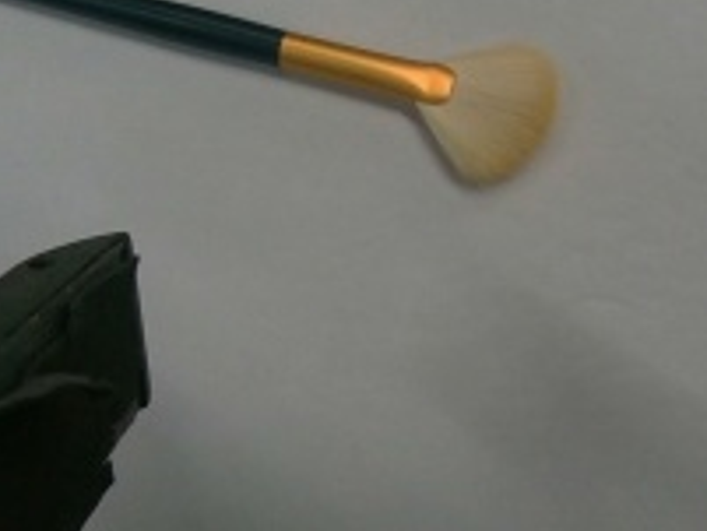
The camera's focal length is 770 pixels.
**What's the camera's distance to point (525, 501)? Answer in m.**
0.138 m

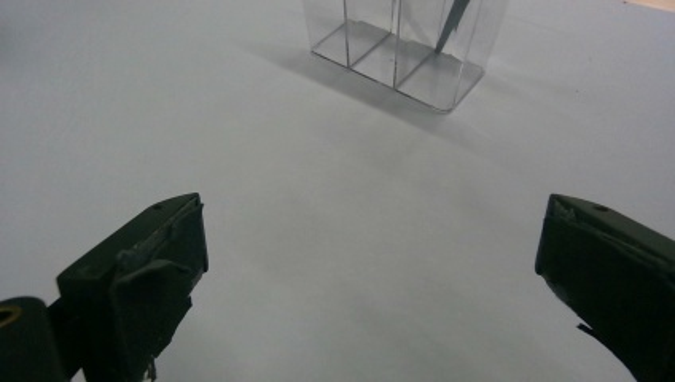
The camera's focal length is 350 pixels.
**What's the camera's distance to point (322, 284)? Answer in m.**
0.175 m

